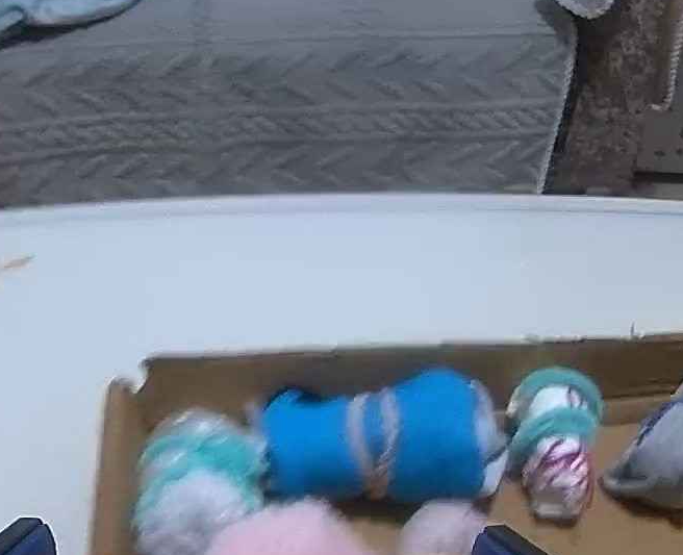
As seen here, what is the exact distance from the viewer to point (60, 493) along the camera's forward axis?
0.290 m

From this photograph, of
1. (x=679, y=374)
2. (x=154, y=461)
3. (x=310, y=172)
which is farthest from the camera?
(x=310, y=172)

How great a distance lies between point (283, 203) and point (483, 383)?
21.3 cm

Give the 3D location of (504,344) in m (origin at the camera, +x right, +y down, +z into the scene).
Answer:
(0.066, 0.026, 0.309)

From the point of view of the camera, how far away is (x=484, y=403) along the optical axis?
0.921 feet

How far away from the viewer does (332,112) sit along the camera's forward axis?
1134 millimetres

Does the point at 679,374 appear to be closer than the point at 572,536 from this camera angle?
No

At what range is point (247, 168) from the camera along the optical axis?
115.9 centimetres

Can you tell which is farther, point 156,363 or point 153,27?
point 153,27

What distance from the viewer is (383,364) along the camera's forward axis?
301mm

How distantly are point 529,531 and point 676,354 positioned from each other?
0.354 feet

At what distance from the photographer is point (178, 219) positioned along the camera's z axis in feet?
1.511

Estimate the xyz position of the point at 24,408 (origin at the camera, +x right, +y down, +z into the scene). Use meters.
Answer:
(-0.142, 0.057, 0.326)

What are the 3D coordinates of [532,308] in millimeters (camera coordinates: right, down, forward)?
(102, 15, 410)

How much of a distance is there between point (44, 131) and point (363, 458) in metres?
0.943

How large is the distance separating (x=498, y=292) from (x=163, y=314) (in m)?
0.179

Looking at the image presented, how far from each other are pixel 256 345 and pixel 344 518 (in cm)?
11.4

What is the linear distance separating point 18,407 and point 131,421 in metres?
0.097

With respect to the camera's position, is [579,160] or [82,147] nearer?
[82,147]

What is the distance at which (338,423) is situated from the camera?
275mm

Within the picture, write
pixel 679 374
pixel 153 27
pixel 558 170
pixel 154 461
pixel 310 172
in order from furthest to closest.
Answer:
pixel 558 170, pixel 310 172, pixel 153 27, pixel 679 374, pixel 154 461

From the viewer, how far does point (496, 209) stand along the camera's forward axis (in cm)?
49.4

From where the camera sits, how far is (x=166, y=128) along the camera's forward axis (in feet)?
3.598
